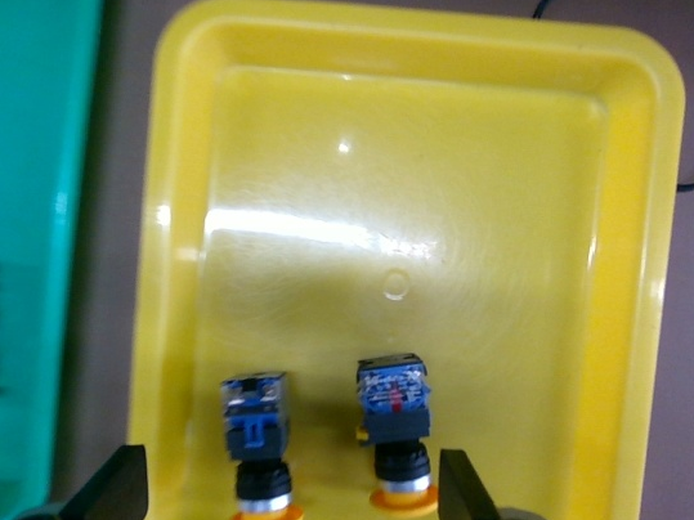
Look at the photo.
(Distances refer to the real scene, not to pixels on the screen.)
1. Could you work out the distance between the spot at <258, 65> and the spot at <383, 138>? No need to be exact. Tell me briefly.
My estimate is 79 mm.
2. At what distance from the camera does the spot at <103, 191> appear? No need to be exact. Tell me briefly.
Estimated at 273 mm.
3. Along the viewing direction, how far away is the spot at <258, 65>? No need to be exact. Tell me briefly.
272 mm from the camera.
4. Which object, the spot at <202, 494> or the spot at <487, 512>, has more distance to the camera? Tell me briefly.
The spot at <202, 494> sits farther back.
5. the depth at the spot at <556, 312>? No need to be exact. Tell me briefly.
280 mm or so.
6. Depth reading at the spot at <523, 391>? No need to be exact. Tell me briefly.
The spot at <523, 391> sits about 279 mm away.
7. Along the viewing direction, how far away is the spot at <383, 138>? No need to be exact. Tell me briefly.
Somewhere near 277 mm.
